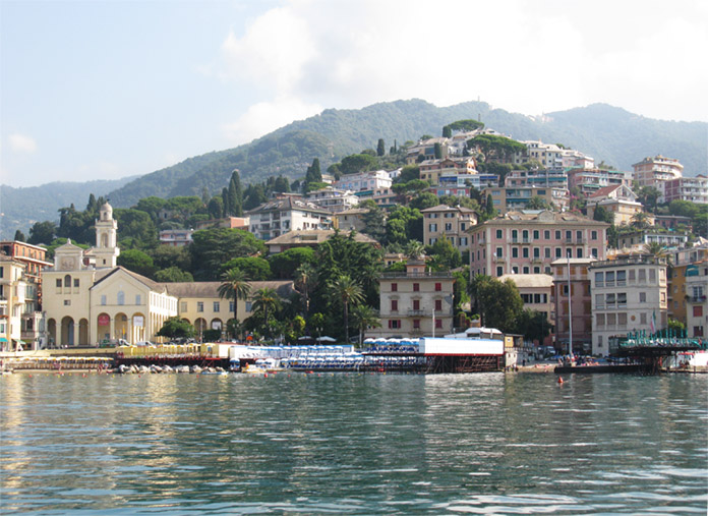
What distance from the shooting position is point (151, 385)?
6625 cm

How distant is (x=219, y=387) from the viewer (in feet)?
207

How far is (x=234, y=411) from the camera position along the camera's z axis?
4312 centimetres

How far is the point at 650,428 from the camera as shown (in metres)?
35.0

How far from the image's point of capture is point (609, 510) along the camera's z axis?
66.7 ft

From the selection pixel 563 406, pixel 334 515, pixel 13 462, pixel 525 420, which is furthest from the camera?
pixel 563 406

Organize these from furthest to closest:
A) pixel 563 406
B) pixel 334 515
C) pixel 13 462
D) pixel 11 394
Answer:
pixel 11 394 → pixel 563 406 → pixel 13 462 → pixel 334 515

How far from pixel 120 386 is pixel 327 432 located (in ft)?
116

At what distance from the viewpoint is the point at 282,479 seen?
24094 millimetres

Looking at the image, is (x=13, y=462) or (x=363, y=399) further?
(x=363, y=399)

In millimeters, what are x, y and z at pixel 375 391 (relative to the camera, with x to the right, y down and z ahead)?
(1451, 8840, 57219)

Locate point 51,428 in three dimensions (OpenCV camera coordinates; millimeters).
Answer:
(-12697, 7170, 36188)

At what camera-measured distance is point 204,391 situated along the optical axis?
58.5 m

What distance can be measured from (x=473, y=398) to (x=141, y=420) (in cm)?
2026

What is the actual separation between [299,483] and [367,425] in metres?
13.0

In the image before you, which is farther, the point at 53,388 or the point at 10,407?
the point at 53,388

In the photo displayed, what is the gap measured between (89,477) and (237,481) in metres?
4.51

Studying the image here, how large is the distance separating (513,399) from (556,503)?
1127 inches

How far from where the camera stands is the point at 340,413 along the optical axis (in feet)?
137

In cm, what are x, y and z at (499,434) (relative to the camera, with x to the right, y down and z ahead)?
(564, 680, 3331)

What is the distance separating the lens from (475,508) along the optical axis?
20516 mm

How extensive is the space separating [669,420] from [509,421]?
716cm

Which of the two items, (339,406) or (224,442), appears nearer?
(224,442)
